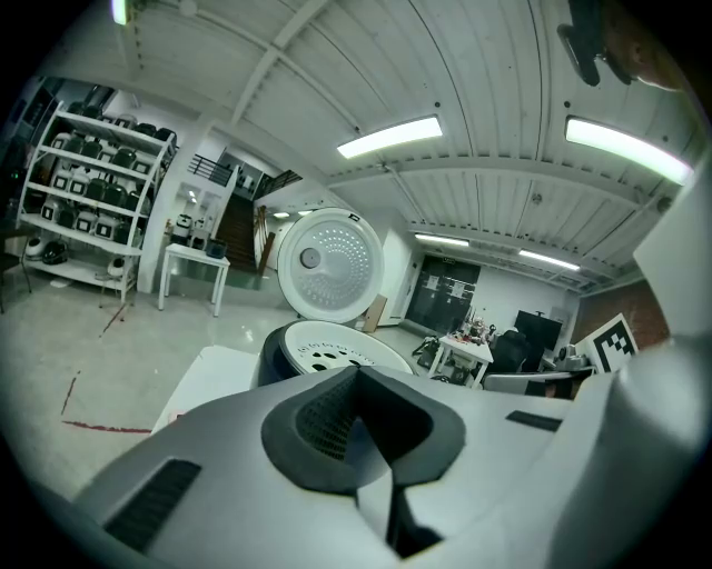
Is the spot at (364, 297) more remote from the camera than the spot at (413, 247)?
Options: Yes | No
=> No
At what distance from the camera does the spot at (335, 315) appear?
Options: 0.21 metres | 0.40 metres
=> 0.40 metres
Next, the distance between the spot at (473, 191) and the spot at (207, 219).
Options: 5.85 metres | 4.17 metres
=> 5.85 metres
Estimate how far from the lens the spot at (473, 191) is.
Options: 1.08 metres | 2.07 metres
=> 2.07 metres
